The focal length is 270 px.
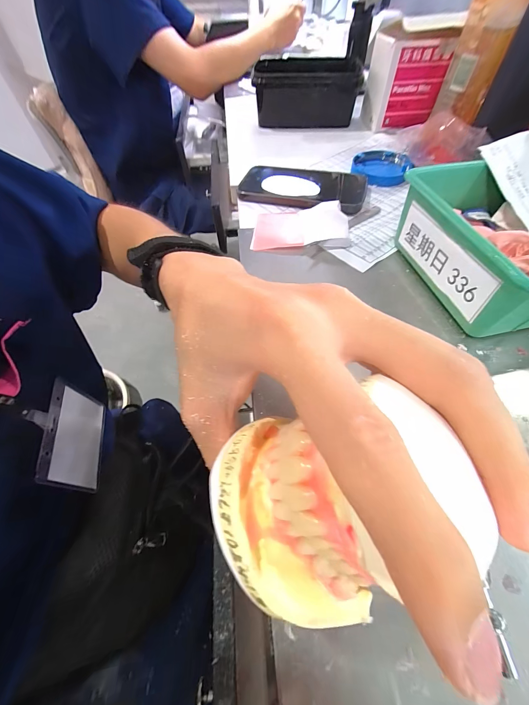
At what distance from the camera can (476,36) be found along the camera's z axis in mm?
319

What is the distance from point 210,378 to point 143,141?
98.5cm

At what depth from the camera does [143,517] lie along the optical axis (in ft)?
1.022

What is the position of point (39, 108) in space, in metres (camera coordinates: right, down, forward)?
(-0.599, -0.650, 0.722)

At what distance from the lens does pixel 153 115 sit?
2.414 ft

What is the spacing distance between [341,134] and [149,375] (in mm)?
1170

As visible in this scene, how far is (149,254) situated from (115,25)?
2.787ft

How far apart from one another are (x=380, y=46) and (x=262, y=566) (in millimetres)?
656

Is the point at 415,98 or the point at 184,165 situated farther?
the point at 184,165

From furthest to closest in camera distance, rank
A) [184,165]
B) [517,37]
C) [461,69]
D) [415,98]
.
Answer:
[184,165] > [415,98] > [461,69] > [517,37]

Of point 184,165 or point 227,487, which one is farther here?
point 184,165

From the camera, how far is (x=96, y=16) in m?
0.602

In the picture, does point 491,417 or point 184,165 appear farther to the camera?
point 184,165

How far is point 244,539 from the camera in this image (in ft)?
0.278

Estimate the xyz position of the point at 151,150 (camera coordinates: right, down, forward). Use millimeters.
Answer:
(-339, -605, 809)

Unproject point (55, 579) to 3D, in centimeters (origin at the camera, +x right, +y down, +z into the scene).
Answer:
(-19.1, 20.8, 25.7)

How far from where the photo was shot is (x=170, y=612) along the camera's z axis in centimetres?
32.4

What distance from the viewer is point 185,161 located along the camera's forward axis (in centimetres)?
75.2

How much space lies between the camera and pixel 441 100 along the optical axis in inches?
14.82

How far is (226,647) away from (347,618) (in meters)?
0.172

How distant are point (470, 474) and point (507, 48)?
1.695 feet

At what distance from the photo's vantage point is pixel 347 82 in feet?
1.408

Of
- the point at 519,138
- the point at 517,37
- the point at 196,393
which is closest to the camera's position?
the point at 196,393
